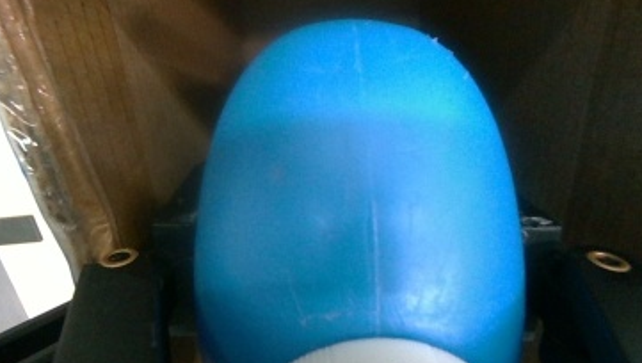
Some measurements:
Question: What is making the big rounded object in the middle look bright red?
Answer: It's blue, not red.

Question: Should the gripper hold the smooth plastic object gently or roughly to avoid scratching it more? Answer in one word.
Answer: Gently

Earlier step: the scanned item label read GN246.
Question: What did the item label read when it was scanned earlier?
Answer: It read GN246.

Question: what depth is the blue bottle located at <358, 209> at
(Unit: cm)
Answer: about 6.2 centimetres

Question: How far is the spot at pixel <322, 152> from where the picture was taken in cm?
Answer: about 6.4 centimetres

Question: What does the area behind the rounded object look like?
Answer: It is a dark brown, wood-like background with shadows.

